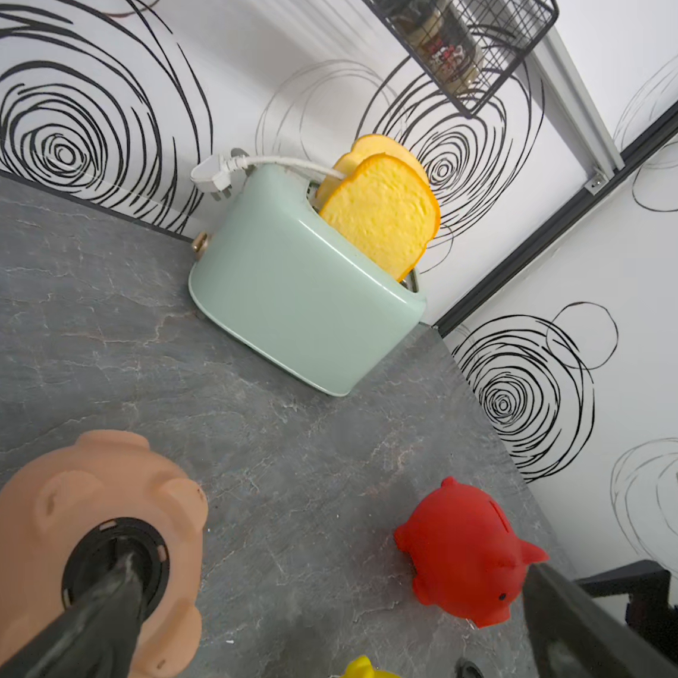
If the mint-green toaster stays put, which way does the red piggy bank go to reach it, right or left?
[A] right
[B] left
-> B
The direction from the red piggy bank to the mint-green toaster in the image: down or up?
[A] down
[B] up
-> B
